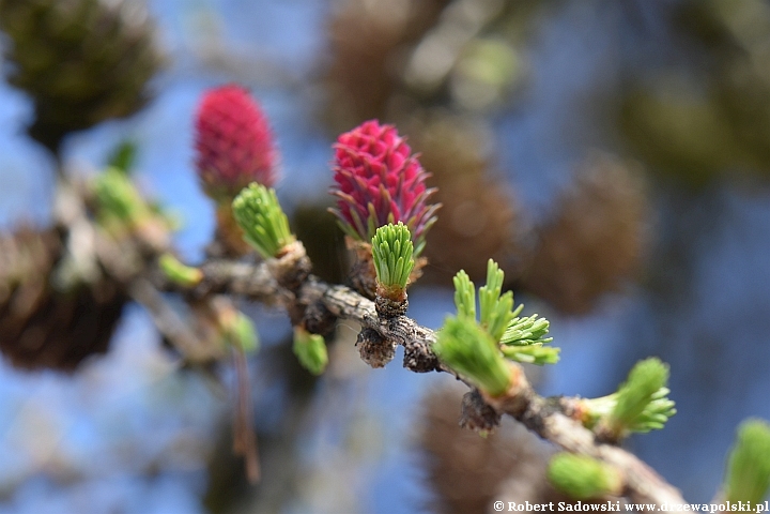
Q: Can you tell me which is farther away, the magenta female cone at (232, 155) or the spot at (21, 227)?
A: Of the magenta female cone at (232, 155) and the spot at (21, 227), the one farther from the camera is the spot at (21, 227).
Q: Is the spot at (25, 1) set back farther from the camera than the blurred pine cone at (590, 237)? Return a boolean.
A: false
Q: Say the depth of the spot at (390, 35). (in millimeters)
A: The distance from the camera to the spot at (390, 35) comes out to 239 millimetres.
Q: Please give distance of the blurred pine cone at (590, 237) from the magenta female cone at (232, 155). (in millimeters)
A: The distance from the blurred pine cone at (590, 237) to the magenta female cone at (232, 155) is 85 millimetres.
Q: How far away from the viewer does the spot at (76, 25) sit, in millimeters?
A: The photo places the spot at (76, 25) at a depth of 146 millimetres.
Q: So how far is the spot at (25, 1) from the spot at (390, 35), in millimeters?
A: Taking depth into account, the spot at (25, 1) and the spot at (390, 35) are 111 millimetres apart.
